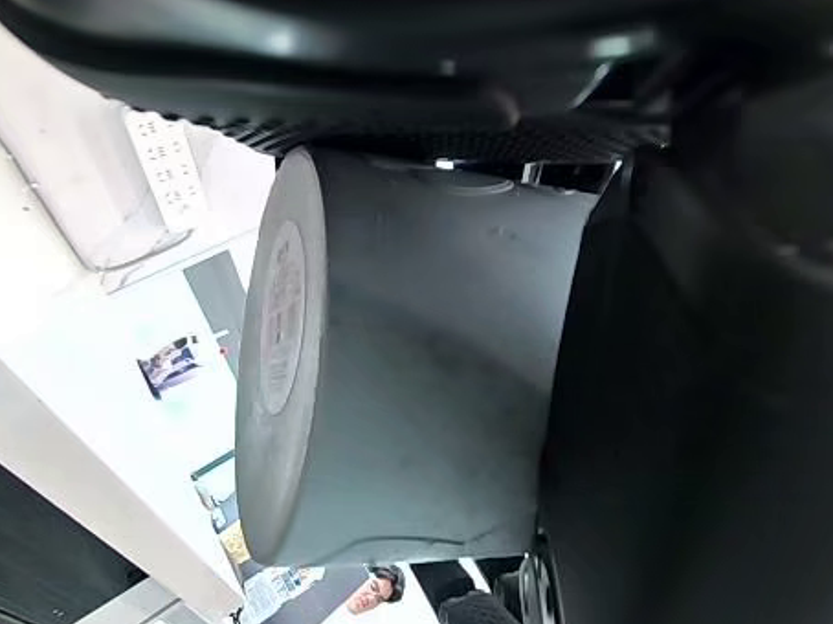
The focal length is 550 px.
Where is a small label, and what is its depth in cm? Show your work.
Pixel: (281, 345)
Edge pixels: (278, 414), (288, 221)
Apparent size = sqrt((288 - 278)^2 + (414 - 221)^2) = 193 px
Actual size: about 2.8 cm
Distance from the camera = focal length * actual size / apparent size = 550 * 2.8 / 193 = 8.0 cm
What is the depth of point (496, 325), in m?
0.069
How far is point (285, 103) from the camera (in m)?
0.060
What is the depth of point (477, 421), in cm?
6.8
